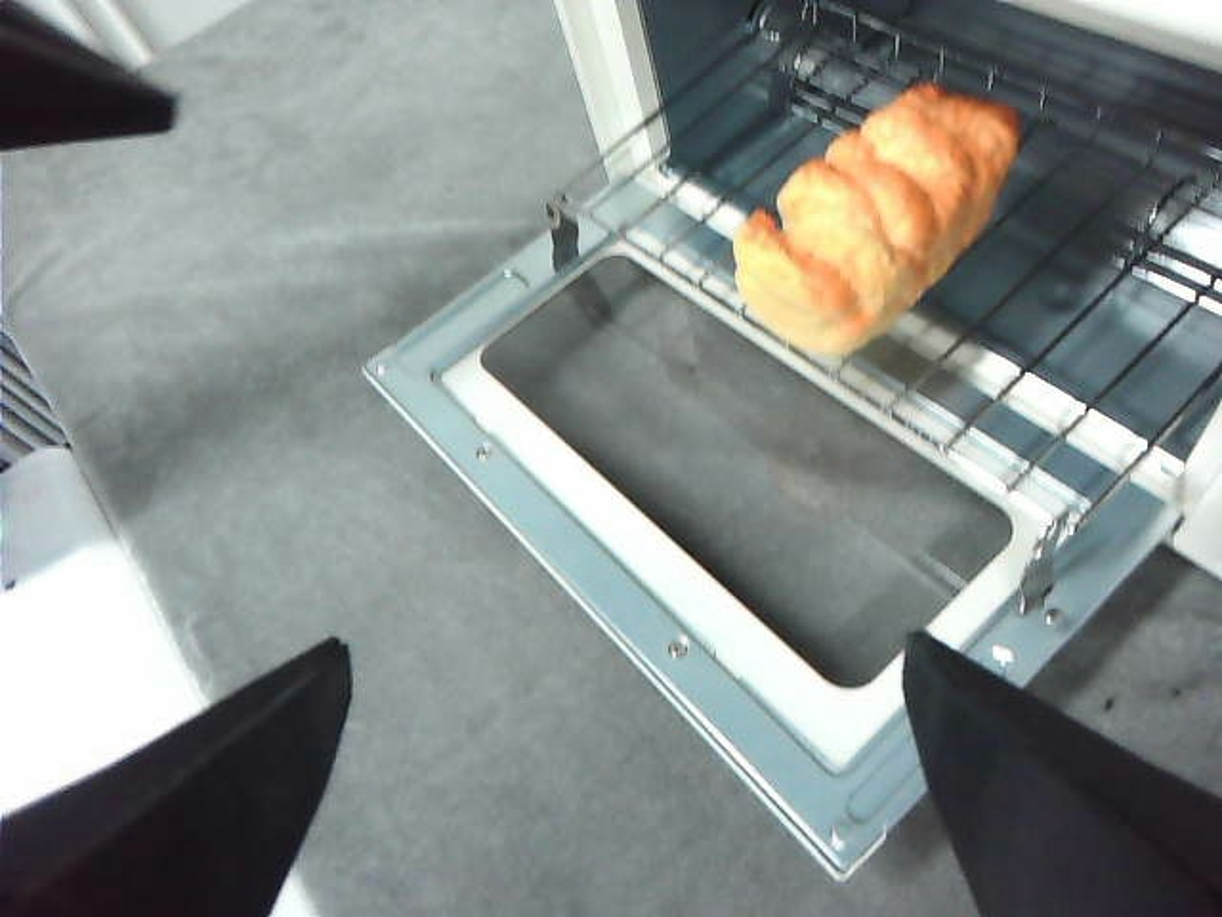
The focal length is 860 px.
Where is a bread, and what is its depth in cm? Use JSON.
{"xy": [881, 214], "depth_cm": 27.4}
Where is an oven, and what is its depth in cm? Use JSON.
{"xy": [757, 507], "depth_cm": 36.1}
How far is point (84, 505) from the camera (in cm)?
44.2
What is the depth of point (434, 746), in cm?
33.6
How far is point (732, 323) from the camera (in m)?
0.413
